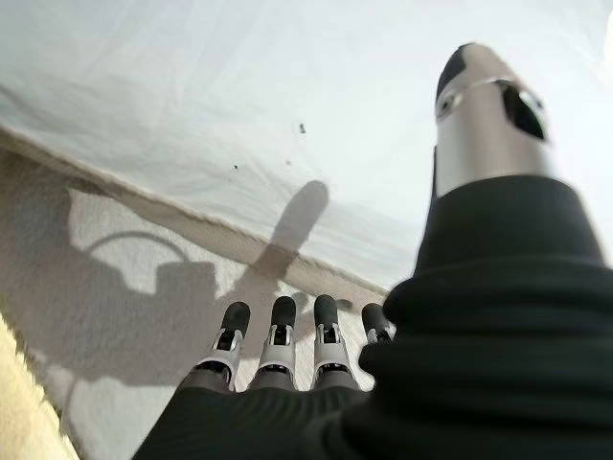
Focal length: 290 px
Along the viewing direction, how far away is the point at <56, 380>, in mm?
166 millimetres

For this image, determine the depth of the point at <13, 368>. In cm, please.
16.9 centimetres

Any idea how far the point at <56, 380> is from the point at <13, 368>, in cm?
2.9 centimetres

